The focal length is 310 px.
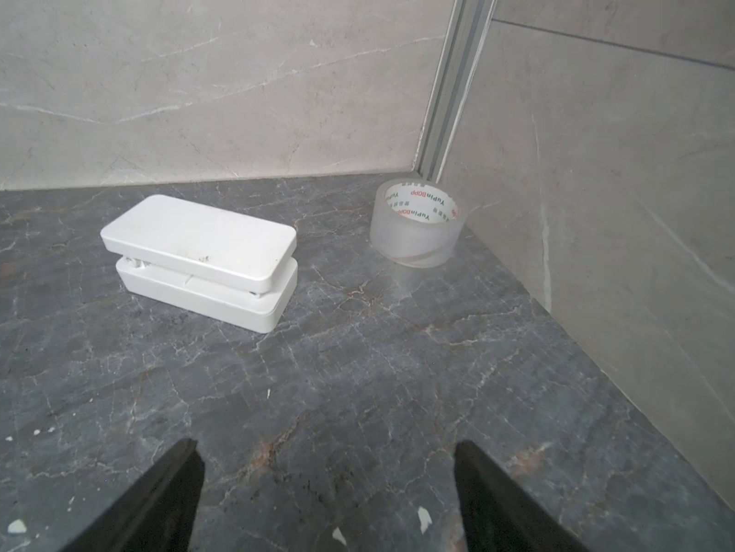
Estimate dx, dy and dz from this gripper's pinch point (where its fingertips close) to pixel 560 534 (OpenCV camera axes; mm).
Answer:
(51, -2, -27)

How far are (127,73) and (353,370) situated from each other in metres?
0.392

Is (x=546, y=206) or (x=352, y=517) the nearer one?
(x=352, y=517)

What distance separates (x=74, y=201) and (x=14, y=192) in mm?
73

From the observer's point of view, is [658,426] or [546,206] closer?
[658,426]

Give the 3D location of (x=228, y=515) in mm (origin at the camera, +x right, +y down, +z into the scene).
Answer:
(-75, 120, 157)

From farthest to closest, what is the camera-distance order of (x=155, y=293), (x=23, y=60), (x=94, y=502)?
(x=23, y=60), (x=155, y=293), (x=94, y=502)

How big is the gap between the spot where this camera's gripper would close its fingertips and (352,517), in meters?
0.105

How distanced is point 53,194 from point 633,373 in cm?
62.9

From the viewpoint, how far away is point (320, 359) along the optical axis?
0.232m

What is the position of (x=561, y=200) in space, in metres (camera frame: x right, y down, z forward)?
(0.200, -0.074, 0.356)

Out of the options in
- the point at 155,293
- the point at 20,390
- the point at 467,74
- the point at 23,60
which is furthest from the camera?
the point at 467,74

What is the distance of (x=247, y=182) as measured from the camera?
1.292 feet

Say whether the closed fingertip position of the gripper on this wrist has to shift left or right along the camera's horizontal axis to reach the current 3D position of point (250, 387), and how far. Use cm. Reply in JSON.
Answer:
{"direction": "left", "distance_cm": 7.0}

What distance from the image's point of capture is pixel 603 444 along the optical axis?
0.230 meters

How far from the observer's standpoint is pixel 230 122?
386mm

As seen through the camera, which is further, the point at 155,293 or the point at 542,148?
the point at 542,148

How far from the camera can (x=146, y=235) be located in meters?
0.215

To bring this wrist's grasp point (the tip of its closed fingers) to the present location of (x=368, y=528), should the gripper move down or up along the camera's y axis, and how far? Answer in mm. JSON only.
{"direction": "down", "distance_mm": 77}

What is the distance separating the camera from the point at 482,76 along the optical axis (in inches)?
16.66

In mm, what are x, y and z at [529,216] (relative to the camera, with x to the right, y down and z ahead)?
(186, -65, 391)

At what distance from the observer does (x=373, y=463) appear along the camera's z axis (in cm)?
19.0

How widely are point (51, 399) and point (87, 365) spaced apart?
0.025 metres

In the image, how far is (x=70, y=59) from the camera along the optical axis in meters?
0.291

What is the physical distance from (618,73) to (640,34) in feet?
0.084

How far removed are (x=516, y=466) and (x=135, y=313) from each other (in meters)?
0.294

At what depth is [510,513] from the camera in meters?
0.073
